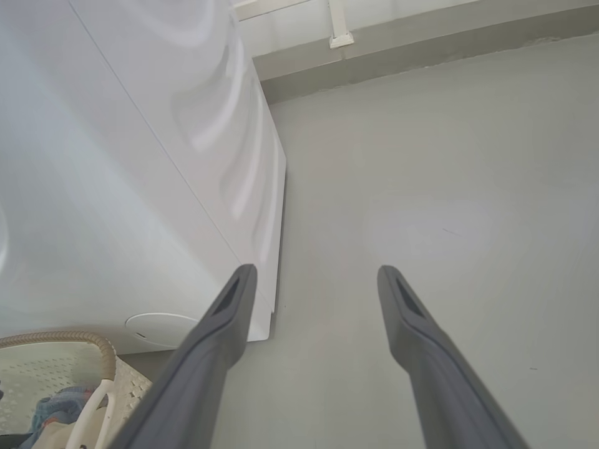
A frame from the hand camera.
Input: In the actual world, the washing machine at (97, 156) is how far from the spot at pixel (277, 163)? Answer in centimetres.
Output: 42.3 cm
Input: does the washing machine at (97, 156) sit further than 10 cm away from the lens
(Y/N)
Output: Y
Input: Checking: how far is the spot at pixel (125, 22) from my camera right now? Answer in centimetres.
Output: 22.4 cm
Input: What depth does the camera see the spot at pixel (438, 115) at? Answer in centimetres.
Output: 71.4 cm
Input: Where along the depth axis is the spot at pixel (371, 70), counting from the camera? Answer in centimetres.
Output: 91.6 cm
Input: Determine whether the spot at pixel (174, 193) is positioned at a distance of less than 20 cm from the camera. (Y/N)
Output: N
